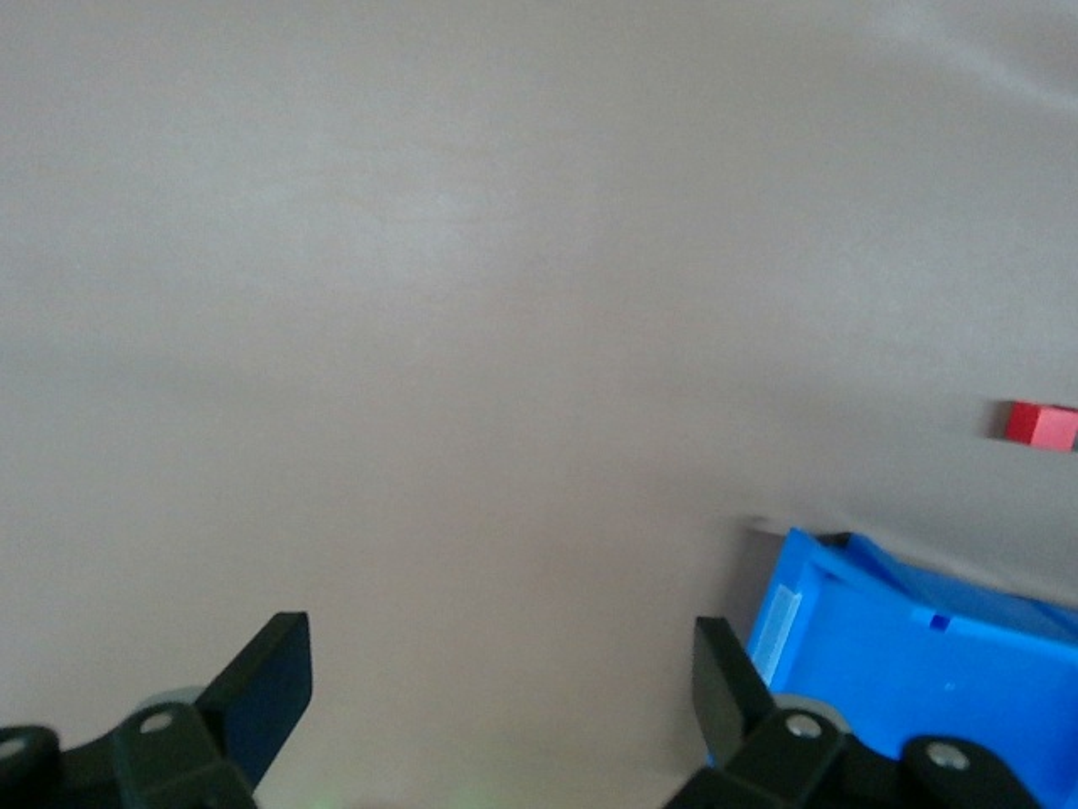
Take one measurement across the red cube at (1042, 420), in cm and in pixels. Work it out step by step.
Physical size ≈ 3.5 cm
Edges: (1039, 447), (1044, 405)
Size in pixels = sqrt((1044 - 1039)^2 + (447 - 405)^2) = 42 px
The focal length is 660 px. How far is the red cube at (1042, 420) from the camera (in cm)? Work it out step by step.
Depth = focal length * physical size / size in pixels = 660 * 3.5 / 42 = 55.0 cm
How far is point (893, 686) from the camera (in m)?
0.62
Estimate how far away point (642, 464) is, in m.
0.60
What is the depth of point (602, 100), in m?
0.55
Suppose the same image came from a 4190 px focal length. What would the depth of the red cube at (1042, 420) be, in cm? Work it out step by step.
Depth = focal length * physical size / size in pixels = 4190 * 3.5 / 42 = 349.2 cm
